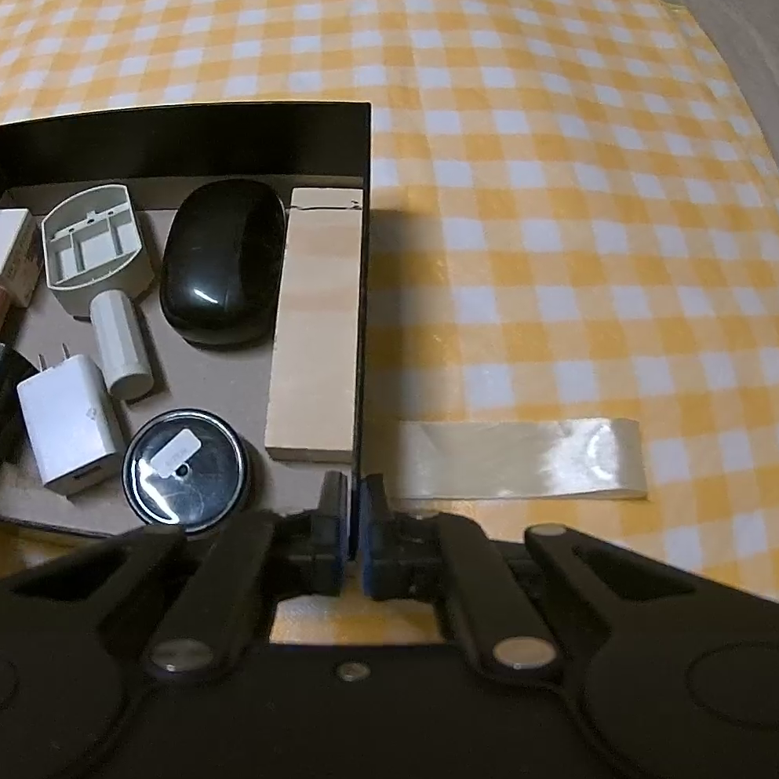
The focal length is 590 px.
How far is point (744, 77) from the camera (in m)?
0.359
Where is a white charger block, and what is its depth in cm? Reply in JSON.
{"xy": [68, 415], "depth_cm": 21.0}
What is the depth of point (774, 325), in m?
0.258
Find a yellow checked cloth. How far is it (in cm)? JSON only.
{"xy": [587, 234], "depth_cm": 28.0}
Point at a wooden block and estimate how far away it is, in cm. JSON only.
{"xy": [312, 405], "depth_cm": 21.9}
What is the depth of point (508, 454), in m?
0.225
